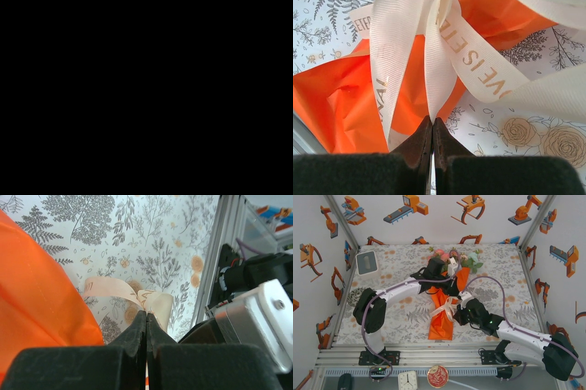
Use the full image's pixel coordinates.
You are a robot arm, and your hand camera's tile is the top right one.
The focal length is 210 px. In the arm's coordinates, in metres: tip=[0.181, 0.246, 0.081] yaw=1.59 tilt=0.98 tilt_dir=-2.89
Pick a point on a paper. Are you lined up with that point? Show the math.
Paper: at (343, 105)
Spot straight below the gripper: (455, 117)
Offset right in the image ≈ -0.087 m
Offset up in the image ≈ 0.011 m
Image right, in the arm's axes = (cos(yaw), sin(yaw)) = (cos(1.59), sin(1.59)) = (-0.019, 1.000)
Image up, in the arm's axes = (-sin(yaw), cos(yaw)) = (-1.000, -0.019)
Move = offset right × image right + offset up × image up = -0.087 × (-0.019, 1.000) + 0.011 × (-1.000, -0.019) = (-0.009, -0.087) m
New position = tip + move = (0.181, 0.246) + (-0.009, -0.087) = (0.172, 0.159) m
Distance to move = √((-0.009)² + (-0.087)²) = 0.087 m
Lined up (within 0.02 m)? 0.087 ≥ 0.02, so no
